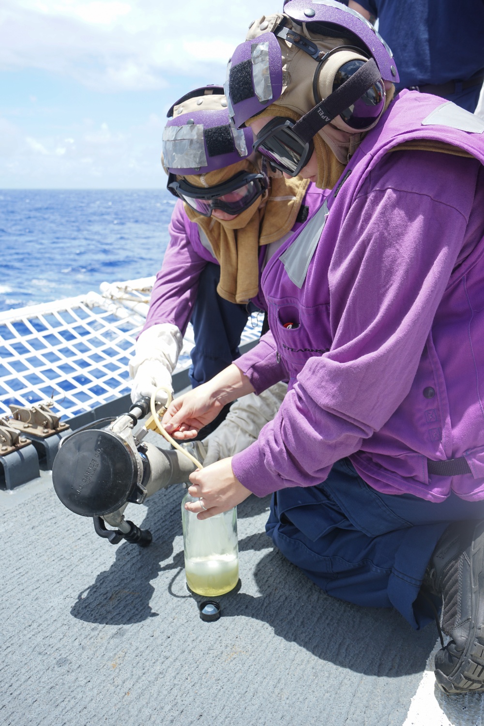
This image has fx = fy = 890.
- From this vantage point, how far off is the ear cup? A rough figure will do.
- 1.3 meters.
- How far does the navy blue trousers at (215,329) lie from the point of view of this shot? A rough figure will do.
- 2.1 meters.
- Compute the depth of the cranial helmet at (208,154) in camera coordinates. A rough figure will do.
- 1.7 meters.
- Of the spot at (346,366) and the tinted goggles lens at (221,194), which has the smaller depth?
- The spot at (346,366).
- Depth of the clear plastic bottle at (210,551) from the viewer? A rough figure will do.
- 1.6 meters.
- How far does the navy blue trousers at (215,329) sit from the ear cup at (338,77)? A rough figure will do.
- 0.9 meters.
